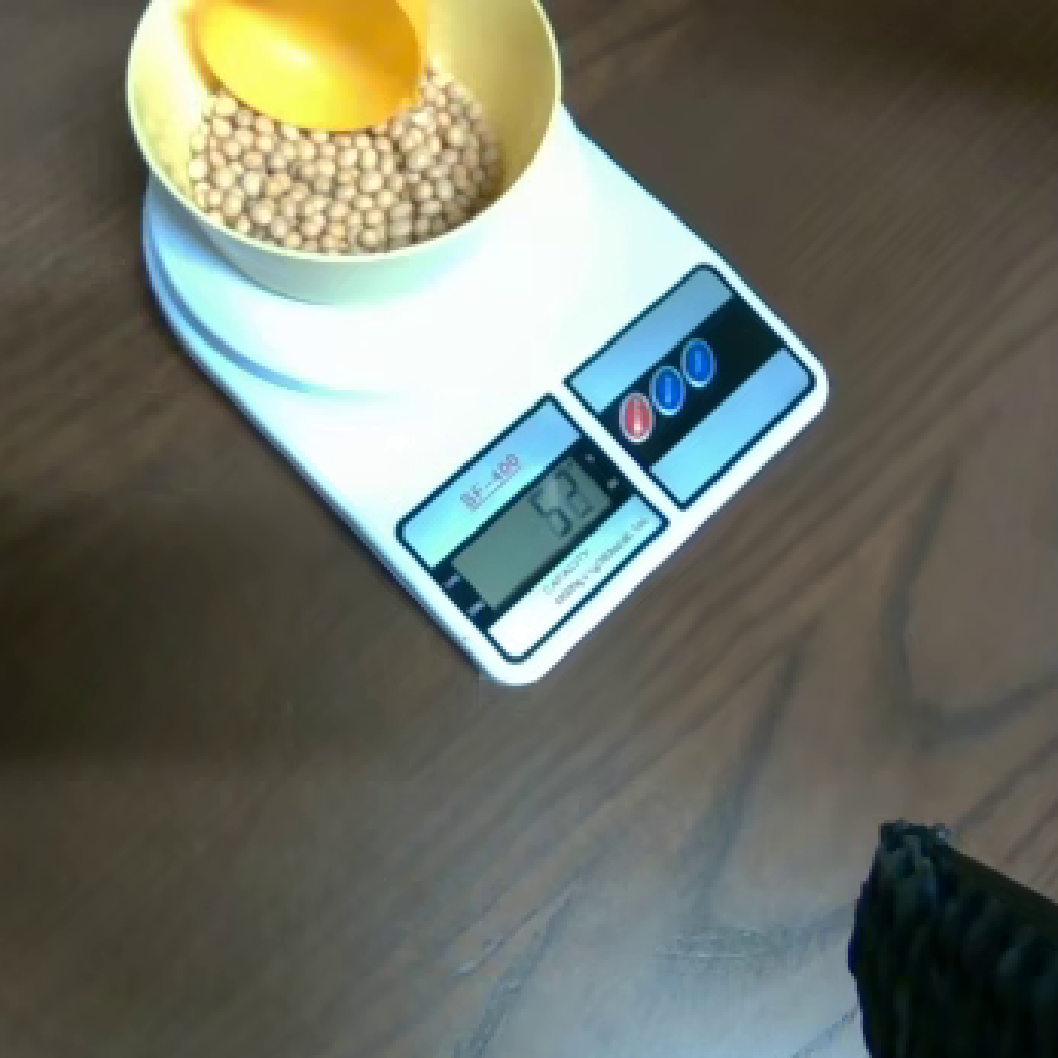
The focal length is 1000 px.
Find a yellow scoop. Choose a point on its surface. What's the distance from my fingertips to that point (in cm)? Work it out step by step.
Where the fingertips would meet: pixel (381, 901), depth: about 9.5 cm
Yellow scoop: pixel (318, 59), depth: about 29.0 cm
Forward = object depth - fingertip depth = 29.0 - 9.5 = 19.5 cm
Right of the fingertips: about -2.1 cm
Down from the fingertips: about -17.8 cm
Straight-line distance = sqrt(forward^2 + right^2 + down^2) = sqrt(19.5^2 + (-2.1)^2 + (-17.8)^2) = 26.5 cm
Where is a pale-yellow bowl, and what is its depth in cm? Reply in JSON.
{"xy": [495, 50], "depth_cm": 29.5}
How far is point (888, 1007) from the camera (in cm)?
9.2
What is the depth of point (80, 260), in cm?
34.5
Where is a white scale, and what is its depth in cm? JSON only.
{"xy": [529, 413], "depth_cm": 30.9}
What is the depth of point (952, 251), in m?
0.357
